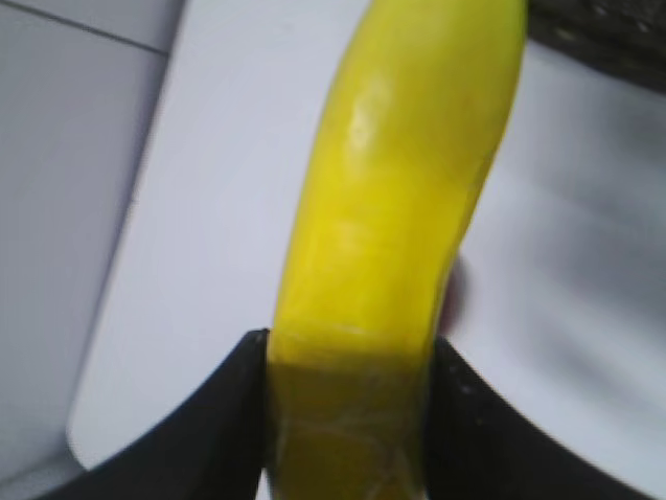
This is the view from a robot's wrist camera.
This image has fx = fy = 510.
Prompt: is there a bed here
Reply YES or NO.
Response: NO.

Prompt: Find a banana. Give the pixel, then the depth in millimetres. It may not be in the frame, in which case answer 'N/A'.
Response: (x=406, y=177), 84 mm

